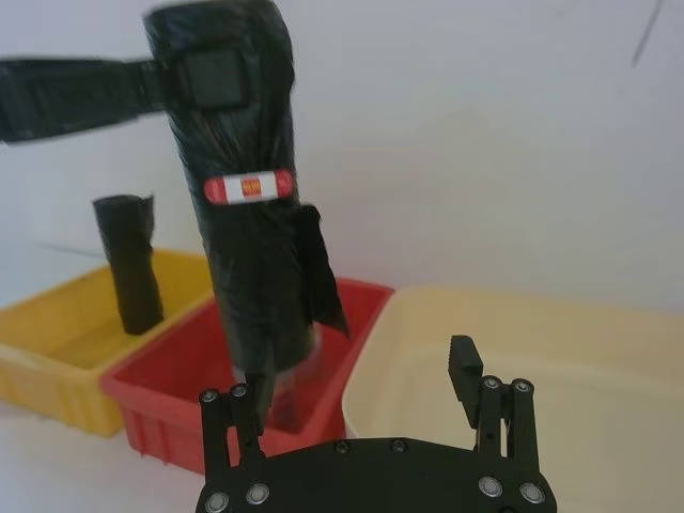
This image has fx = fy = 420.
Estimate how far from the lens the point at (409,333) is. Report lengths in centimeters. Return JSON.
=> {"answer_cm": 46.8}
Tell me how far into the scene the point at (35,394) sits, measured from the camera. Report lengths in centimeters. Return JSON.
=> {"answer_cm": 36.4}
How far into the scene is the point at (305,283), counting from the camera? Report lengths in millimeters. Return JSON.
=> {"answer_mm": 206}
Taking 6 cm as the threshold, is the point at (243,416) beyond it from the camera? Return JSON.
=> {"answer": true}
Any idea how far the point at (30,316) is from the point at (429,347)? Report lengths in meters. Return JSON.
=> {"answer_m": 0.427}
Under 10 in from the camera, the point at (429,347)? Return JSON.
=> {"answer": false}
